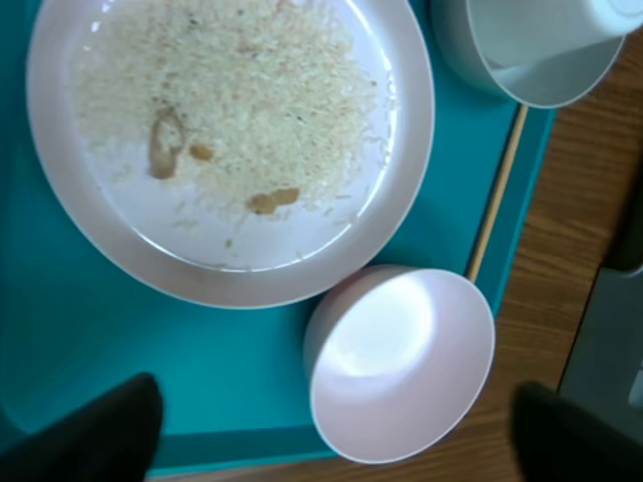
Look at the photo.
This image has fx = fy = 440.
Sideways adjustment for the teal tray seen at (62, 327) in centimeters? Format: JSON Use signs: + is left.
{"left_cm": 13.4}

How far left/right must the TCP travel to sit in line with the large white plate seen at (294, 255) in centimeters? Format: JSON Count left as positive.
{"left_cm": 2.5}

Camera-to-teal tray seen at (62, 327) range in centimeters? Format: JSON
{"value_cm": 21.0}

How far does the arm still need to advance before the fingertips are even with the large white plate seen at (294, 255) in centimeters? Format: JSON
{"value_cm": 14.5}

